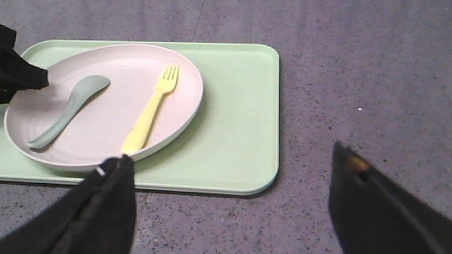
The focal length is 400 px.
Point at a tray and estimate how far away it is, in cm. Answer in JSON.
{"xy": [226, 154], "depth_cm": 42.3}
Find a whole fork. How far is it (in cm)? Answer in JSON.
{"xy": [166, 83], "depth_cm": 52.8}
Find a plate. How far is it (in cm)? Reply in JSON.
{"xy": [94, 136], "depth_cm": 45.2}
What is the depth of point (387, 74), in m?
0.530
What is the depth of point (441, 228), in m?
0.073
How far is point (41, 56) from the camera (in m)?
0.608
